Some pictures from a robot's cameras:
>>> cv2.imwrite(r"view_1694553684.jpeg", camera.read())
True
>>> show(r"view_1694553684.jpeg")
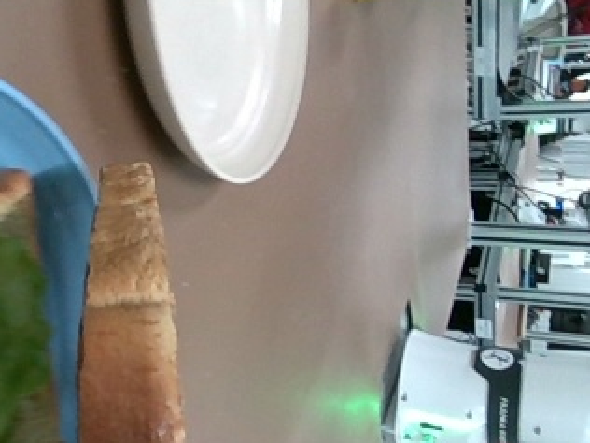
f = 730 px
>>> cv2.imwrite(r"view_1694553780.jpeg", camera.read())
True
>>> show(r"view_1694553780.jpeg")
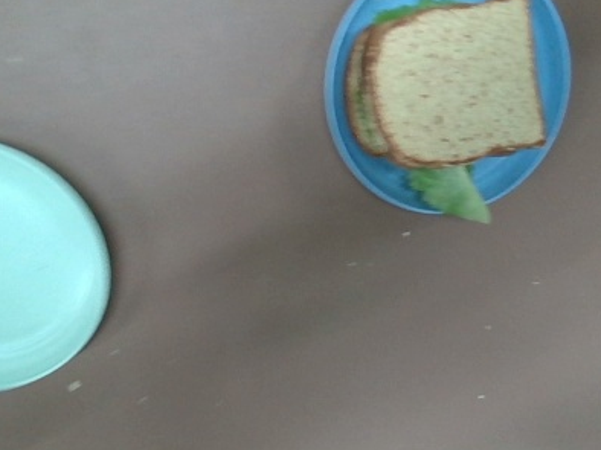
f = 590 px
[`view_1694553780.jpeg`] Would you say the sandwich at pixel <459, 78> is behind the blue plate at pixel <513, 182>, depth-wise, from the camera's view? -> No.
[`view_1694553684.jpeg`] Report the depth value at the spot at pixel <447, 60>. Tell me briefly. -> 1.229m, roughly.
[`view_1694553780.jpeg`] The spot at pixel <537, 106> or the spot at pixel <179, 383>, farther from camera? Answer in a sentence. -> I'd go with the spot at pixel <179, 383>.
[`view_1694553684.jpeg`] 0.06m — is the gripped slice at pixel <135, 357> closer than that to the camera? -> No.
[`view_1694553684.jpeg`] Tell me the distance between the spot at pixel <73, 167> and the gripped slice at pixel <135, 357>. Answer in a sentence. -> The distance is about 0.162m.
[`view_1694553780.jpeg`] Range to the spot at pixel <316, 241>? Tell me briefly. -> Looks like 0.505m.
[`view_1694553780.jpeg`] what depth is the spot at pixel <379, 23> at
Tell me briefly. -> 0.446m, roughly.
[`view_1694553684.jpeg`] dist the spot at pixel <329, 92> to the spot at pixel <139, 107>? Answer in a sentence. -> It comes to 0.307m.
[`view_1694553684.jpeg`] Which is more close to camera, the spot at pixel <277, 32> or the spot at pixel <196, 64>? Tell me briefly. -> Closer: the spot at pixel <196, 64>
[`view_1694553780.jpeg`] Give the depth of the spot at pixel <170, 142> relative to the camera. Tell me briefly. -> Around 0.465m.
